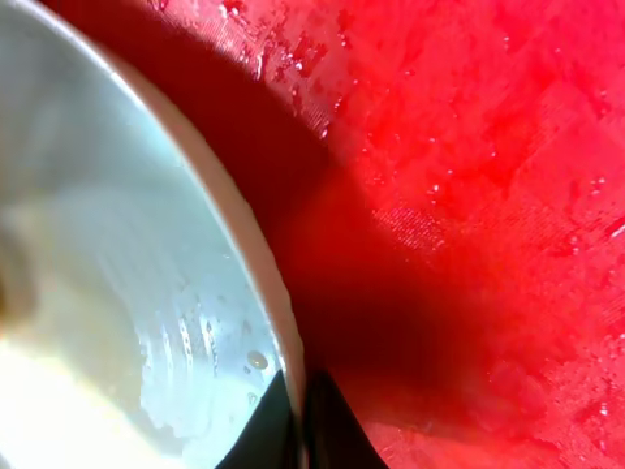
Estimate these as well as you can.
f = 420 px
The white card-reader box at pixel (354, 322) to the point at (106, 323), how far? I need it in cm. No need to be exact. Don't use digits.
not in view
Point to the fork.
not found
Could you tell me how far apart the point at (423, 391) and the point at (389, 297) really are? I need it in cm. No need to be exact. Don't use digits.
two centimetres
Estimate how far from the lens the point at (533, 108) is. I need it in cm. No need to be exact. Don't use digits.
seven centimetres
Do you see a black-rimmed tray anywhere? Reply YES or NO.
NO
